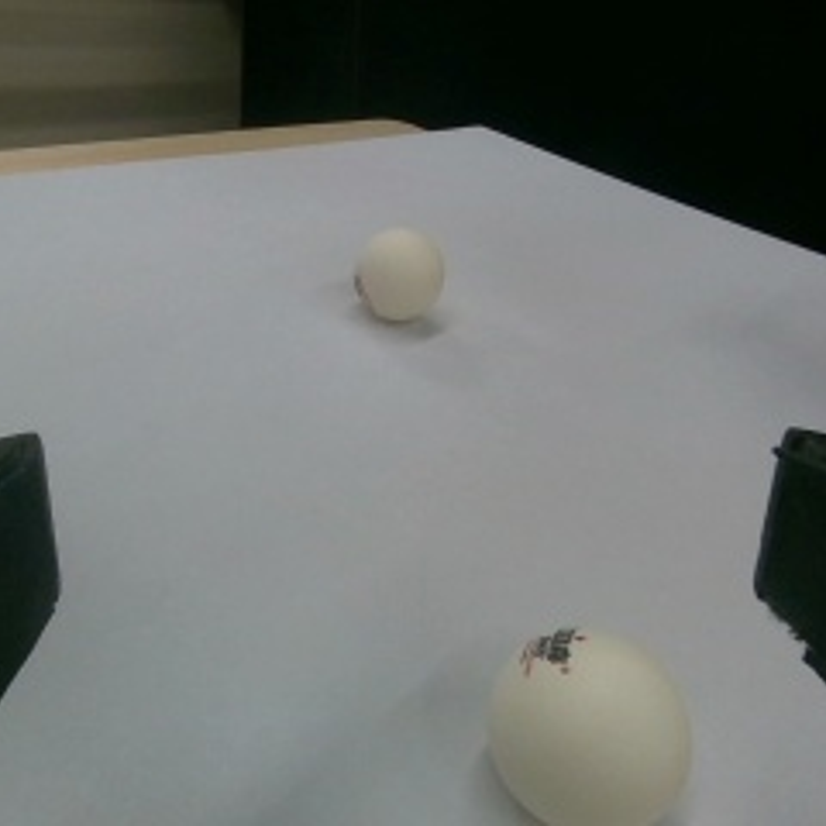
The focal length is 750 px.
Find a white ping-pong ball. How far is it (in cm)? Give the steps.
Pixel: (586, 717)
Edges: (490, 727), (690, 727)
Size in pixels = 690 − 490 = 200 px
Physical size ≈ 3.9 cm
Depth = focal length × physical size / size in pixels = 750 × 3.9 / 200 = 14.6 cm
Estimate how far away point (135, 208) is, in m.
0.40
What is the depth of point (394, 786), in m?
0.16
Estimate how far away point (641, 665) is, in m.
0.15
